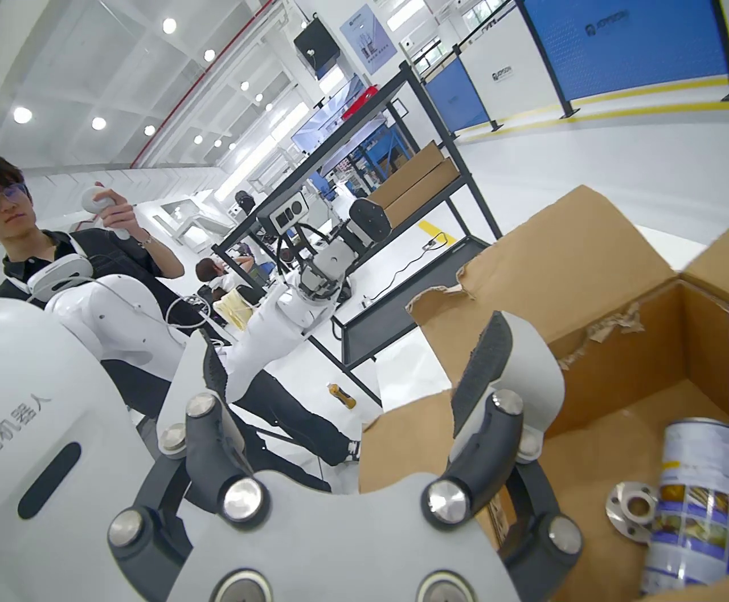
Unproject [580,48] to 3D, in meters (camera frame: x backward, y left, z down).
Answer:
(-1.827, -1.673, -1.948)

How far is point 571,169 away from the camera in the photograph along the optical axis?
179.9 cm

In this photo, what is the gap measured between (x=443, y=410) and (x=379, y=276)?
2.14 meters

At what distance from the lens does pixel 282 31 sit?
4042mm

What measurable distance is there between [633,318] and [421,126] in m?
4.29

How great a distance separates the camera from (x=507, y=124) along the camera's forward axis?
321.9 centimetres

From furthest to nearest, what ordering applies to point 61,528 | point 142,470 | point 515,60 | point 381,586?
point 515,60, point 142,470, point 61,528, point 381,586

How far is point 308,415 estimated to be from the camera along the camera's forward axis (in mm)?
1046

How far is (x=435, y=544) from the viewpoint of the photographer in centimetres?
5.4

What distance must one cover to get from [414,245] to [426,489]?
96.36 inches

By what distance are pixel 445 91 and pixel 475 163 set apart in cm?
126.3

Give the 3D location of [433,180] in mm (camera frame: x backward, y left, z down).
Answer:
(-824, -229, -378)

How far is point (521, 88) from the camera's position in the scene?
2.59 meters

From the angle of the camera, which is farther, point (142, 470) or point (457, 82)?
point (457, 82)

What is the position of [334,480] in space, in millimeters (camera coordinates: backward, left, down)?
(-1196, 101, 747)

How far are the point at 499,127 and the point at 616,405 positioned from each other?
405.1 cm

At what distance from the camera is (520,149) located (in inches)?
100.14

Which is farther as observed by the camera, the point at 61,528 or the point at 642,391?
the point at 642,391

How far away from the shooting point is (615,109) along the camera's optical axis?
1.87m

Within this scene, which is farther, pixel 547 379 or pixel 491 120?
pixel 491 120

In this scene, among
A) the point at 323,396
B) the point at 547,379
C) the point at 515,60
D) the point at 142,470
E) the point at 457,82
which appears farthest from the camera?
the point at 457,82

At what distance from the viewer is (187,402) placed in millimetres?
82

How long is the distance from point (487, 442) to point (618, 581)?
336 millimetres
